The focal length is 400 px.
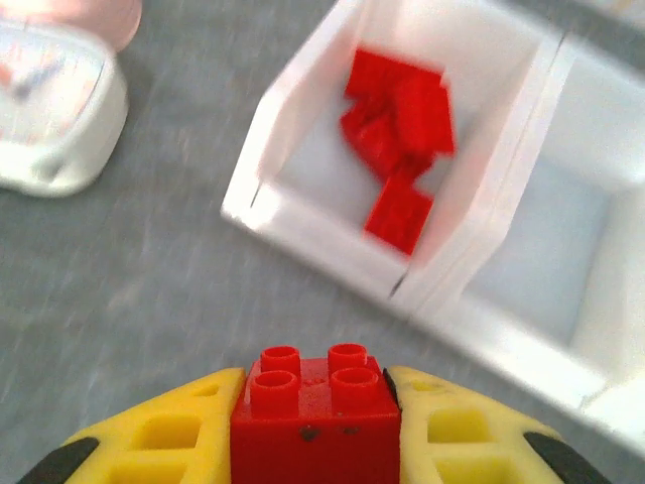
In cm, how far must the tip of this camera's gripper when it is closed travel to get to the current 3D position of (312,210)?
12.8

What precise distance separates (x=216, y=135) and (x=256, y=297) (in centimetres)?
11.2

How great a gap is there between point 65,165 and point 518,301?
0.281 m

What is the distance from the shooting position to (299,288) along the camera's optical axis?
24.2cm

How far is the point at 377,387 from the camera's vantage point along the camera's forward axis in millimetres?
77

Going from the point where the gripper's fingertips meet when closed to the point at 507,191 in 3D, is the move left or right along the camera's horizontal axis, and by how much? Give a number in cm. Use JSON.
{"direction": "right", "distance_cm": 9.1}

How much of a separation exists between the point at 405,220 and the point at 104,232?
0.180m

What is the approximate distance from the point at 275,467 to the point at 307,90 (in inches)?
7.42

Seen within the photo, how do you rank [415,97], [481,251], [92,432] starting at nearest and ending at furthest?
[92,432] → [481,251] → [415,97]

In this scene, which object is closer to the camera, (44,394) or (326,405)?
(326,405)

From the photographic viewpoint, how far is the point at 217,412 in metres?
0.070

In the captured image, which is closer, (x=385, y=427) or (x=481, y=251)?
(x=385, y=427)

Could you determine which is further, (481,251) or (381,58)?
(381,58)

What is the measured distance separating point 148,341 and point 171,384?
0.089ft

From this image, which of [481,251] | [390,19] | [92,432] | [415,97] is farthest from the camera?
[390,19]

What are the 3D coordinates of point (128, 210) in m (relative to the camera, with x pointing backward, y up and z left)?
(-0.239, 0.020, 0.115)

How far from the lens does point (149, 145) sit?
0.833 feet

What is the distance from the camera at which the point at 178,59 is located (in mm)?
276

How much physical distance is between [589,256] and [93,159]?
329mm

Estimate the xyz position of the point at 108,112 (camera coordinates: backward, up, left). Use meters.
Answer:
(-0.222, 0.074, 0.118)

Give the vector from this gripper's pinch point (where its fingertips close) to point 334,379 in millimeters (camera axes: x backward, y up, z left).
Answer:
(21, 10, -2)

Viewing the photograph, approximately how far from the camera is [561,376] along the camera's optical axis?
0.211 metres

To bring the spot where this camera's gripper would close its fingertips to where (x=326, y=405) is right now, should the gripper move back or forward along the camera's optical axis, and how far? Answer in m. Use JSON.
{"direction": "back", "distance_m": 0.022}

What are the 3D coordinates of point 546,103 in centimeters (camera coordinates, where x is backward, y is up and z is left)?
(-21.3, 7.6, -12.5)

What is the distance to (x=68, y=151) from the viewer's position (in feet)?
0.659

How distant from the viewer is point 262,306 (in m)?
0.236

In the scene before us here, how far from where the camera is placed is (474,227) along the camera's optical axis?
0.186 meters
